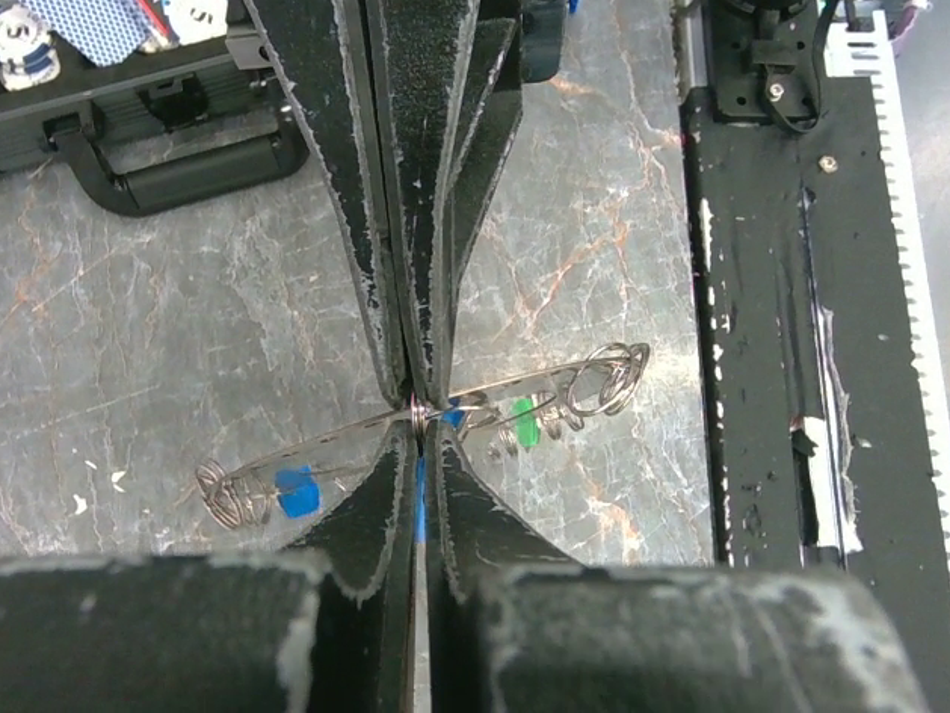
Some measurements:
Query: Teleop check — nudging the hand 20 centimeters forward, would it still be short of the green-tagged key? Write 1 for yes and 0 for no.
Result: 0
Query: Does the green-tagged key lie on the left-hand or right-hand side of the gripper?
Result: right
